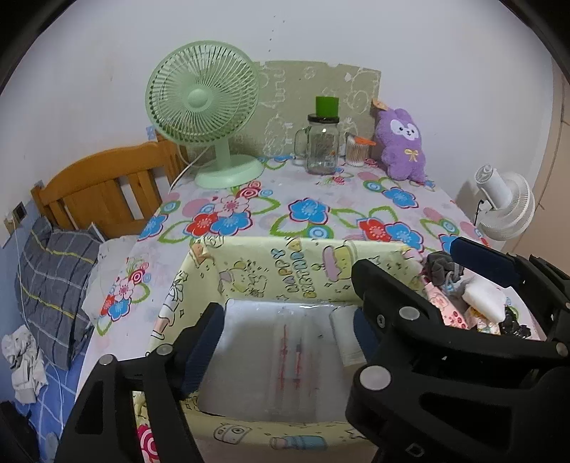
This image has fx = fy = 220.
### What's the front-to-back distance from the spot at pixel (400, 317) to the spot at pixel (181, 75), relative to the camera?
About 190 mm.

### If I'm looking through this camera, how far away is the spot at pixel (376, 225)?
About 358 mm.

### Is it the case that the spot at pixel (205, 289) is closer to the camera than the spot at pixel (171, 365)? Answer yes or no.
No.

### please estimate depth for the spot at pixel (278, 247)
About 186 mm.

